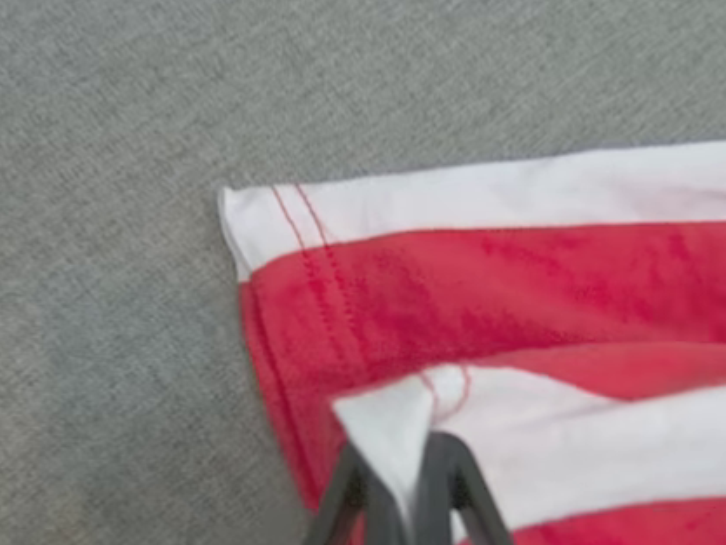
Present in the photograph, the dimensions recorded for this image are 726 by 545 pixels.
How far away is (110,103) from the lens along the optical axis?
0.192 m

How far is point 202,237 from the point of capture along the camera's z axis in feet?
0.616

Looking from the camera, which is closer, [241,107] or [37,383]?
[37,383]

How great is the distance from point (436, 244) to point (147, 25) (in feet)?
0.262

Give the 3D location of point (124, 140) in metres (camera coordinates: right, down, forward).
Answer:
(-0.050, -0.027, 0.190)

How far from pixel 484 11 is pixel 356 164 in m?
0.057

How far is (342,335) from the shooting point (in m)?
0.183

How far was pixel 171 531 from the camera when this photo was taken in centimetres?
16.8

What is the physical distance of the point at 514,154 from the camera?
21.5 centimetres

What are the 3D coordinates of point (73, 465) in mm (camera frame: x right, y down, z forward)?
(-56, 38, 167)

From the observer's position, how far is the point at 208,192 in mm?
191

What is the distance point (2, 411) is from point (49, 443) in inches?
0.41

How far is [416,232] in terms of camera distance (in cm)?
19.0

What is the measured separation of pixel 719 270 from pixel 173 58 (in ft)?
0.439

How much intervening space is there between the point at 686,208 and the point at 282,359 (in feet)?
0.339

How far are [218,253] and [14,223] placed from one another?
4.0 centimetres

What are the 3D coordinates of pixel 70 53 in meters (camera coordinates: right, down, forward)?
(-0.062, -0.046, 0.193)

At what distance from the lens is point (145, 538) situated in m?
0.166

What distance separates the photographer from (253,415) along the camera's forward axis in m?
0.179
